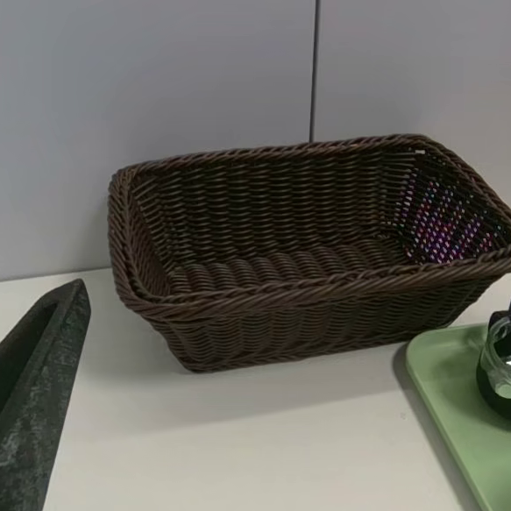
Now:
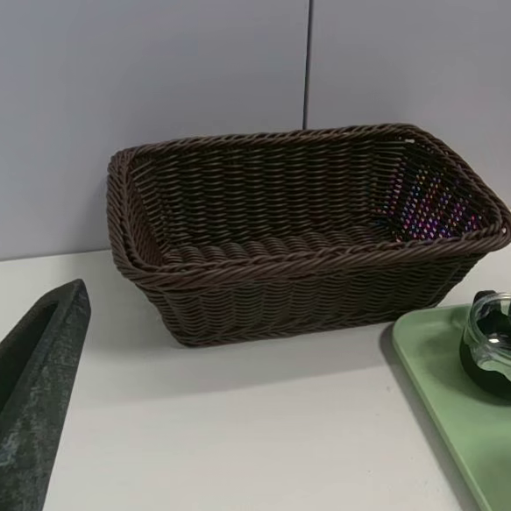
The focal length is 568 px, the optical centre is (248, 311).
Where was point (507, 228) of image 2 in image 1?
out of view
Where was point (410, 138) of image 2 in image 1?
[421, 149]
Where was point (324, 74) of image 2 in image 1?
[331, 86]
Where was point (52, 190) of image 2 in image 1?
[52, 209]
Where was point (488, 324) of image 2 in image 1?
[505, 346]
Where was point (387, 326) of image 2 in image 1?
[400, 347]
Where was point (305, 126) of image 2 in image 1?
[312, 138]
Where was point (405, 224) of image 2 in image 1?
[416, 238]
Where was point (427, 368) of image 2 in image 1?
[442, 393]
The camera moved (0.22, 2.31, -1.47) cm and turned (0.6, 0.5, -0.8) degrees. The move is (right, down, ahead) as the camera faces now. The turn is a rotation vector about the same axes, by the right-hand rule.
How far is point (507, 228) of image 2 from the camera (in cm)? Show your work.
Same point in image 1: out of view, so can't triangulate
Depth ≈ 41.2 cm
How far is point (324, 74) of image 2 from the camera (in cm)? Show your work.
Same point in image 1: (331, 86)
Lens distortion: small
With the camera's turn undone = (331, 86) rotated by (-0.6, -0.5, 0.8) degrees = (329, 94)
Shift in y = 94 - 74 = 20 px
Pixels from centre = 94 - 311 = -217 px
Depth = (focal length × move down - pixels from centre × move ahead) / shift = (568 × 2.31 - (-217) × (-1.47)) / 20 = (1312.08 - 318.99) / 20 = 993.09 / 20 = 49.7 cm
